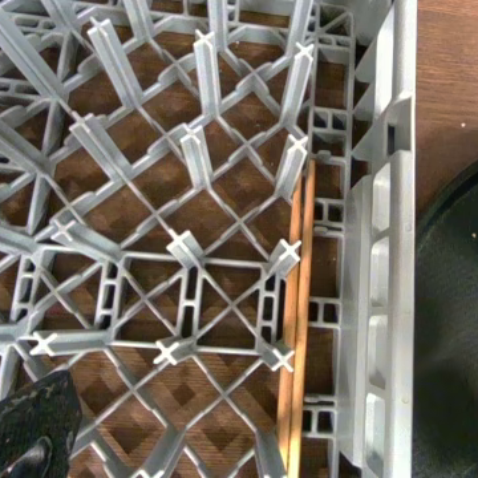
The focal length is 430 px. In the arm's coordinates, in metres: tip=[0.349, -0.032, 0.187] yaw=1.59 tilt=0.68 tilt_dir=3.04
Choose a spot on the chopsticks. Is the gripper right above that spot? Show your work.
Chopsticks: pixel (294, 333)
Where the gripper would land: (260, 357)
Gap right in the picture: about 0.021 m
Gap up in the picture: about 0.015 m
Picture right, in the arm's axes = (cos(yaw), sin(yaw)) = (cos(1.59), sin(1.59)) = (-0.019, 1.000)
Picture up, in the arm's axes = (-sin(yaw), cos(yaw)) = (-1.000, -0.019)
Move = gap right * picture right + gap up * picture up = 0.021 * (-0.019, 1.000) + 0.015 * (-1.000, -0.019) = (-0.015, 0.021) m
Target = tip + move = (0.349, -0.032) + (-0.015, 0.021) = (0.334, -0.011) m
Length of the move = sqrt((-0.015)^2 + 0.021^2) = 0.026 m
Lined up (within 0.02 m)? 0.026 >= 0.02, so no
